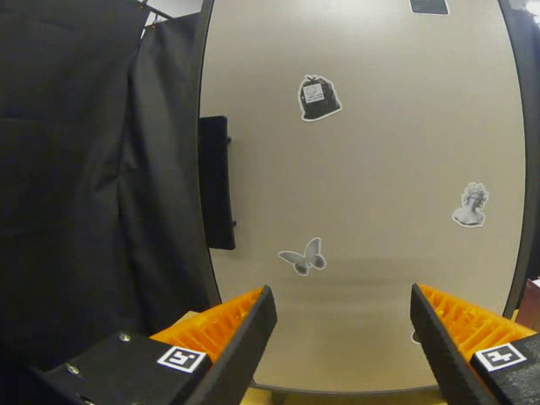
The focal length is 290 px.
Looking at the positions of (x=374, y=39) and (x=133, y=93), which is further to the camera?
(x=133, y=93)

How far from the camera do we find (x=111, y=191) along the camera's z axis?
93.8 centimetres

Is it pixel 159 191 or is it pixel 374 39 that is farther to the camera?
pixel 159 191

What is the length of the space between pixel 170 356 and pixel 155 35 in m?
1.447

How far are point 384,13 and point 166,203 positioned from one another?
0.907 m

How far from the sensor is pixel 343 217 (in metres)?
0.280

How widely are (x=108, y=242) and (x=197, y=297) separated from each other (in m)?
0.376

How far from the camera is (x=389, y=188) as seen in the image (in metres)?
0.261

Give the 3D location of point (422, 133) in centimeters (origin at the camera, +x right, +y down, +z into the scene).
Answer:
(14.5, -7.6, 24.1)

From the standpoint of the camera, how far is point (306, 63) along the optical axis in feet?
0.867

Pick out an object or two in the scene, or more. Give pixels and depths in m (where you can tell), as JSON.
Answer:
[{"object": "small square black-and-white marker", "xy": [182, 358]}, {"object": "shut cabinet door", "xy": [363, 157], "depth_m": 0.264}]

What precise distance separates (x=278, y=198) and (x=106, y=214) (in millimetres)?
860

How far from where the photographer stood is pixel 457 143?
231 millimetres

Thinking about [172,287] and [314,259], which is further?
[172,287]

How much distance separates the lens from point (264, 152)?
293 mm

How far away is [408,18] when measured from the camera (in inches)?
8.64

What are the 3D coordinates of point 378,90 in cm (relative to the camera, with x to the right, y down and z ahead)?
(10.3, -12.6, 24.7)

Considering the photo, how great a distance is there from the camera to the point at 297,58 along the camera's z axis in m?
0.266
